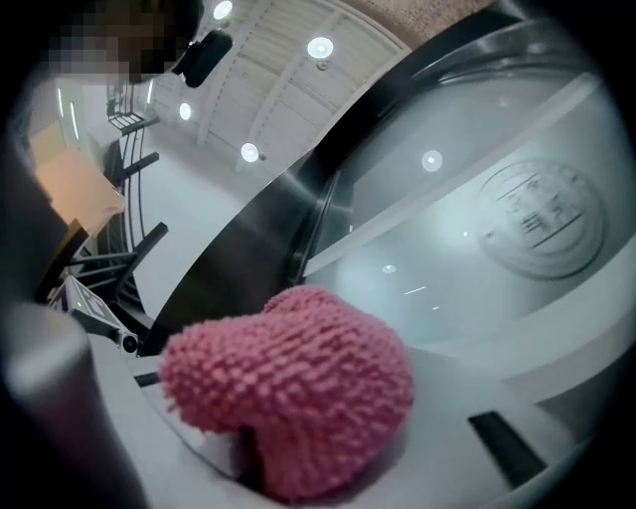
Looking through the camera, the spot at (422,242) is about 13.4 cm away.
Between the spot at (423,270) and the spot at (267,128), the object deeper in the scene is the spot at (267,128).
Along the camera's viewing axis, the spot at (238,140) is 362.7 cm out.
